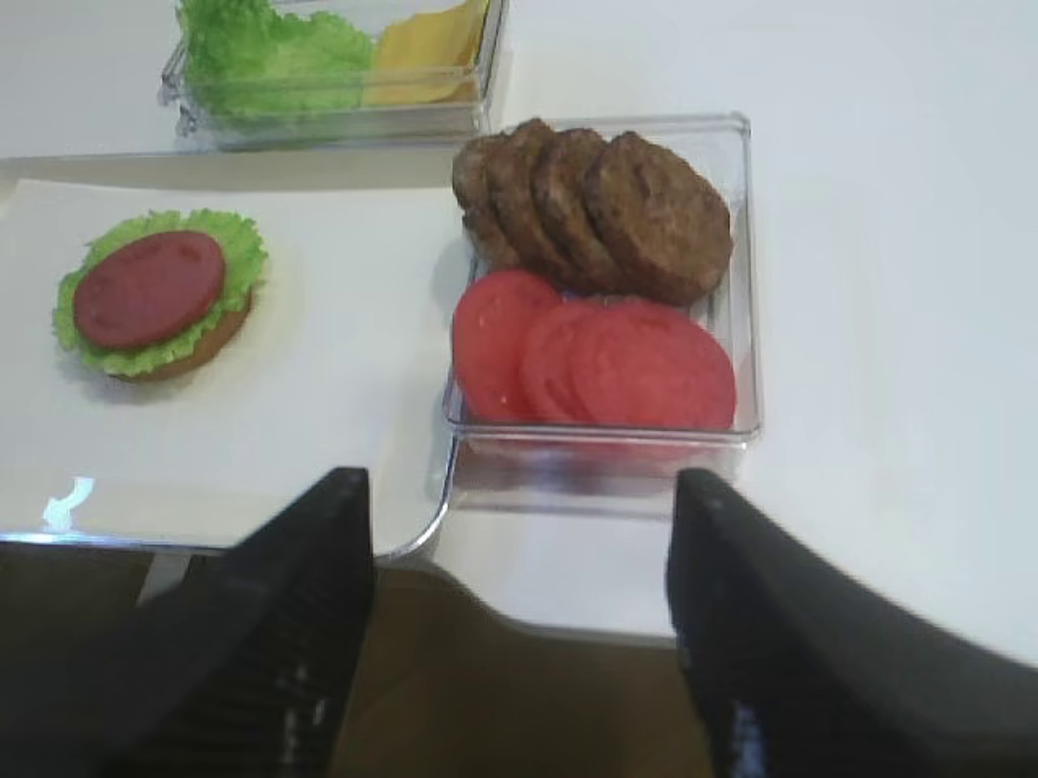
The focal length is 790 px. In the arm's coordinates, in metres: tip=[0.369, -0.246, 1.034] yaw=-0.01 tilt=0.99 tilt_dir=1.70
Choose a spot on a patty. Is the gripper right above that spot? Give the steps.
Patty: at (660, 219)
Spot straight below the gripper: (630, 752)
Gap right in the picture ≈ 0.035 m
Gap up in the picture ≈ 0.231 m
Picture right, in the arm's axes = (cos(yaw), sin(yaw)) = (cos(-0.01), sin(-0.01)) = (1.000, -0.010)
Picture up, in the arm's axes = (-sin(yaw), cos(yaw)) = (0.010, 1.000)
Move = gap right · picture right + gap up · picture up = 0.035 · (1.000, -0.010) + 0.231 · (0.010, 1.000) = (0.037, 0.231) m
New position = tip + move = (0.369, -0.246) + (0.037, 0.231) = (0.406, -0.015) m
Distance to move = √(0.037² + 0.231²) = 0.234 m
Lined up (within 0.02 m)? 0.234 ≥ 0.02, so no
